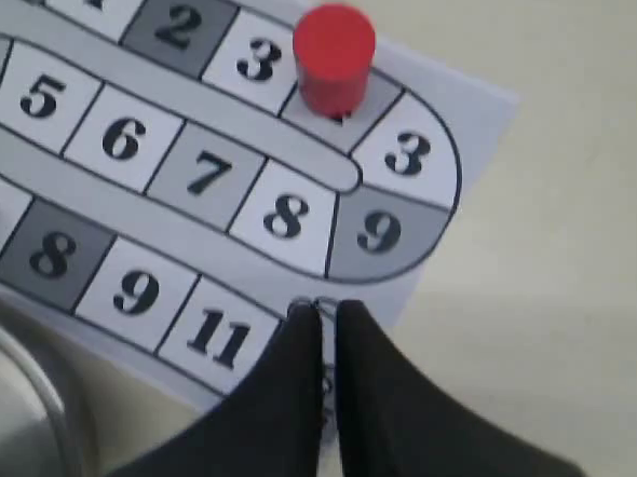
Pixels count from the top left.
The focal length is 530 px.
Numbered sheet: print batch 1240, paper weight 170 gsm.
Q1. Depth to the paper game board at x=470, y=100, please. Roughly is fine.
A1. about 10 in

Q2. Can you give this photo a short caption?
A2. Game piece on a numbered board

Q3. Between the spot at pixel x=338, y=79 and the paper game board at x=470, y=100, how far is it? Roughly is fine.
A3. about 3 in

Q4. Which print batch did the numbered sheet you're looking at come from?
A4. The numbered sheet came from print batch 1240.

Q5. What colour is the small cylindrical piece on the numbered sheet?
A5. Red

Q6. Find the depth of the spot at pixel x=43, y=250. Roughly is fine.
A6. about 10 in

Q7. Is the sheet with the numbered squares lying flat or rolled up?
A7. It is lying flat.

